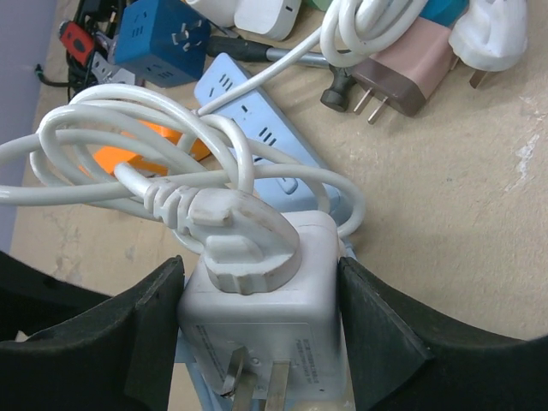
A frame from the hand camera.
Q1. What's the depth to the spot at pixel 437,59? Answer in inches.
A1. 7.8

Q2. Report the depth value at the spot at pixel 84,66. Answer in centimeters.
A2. 48.7

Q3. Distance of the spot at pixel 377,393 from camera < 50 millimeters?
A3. Nope

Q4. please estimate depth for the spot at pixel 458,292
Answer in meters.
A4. 0.189

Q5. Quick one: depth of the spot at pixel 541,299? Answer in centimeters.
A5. 16.9

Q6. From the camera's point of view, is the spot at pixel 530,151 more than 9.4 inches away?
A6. Nope

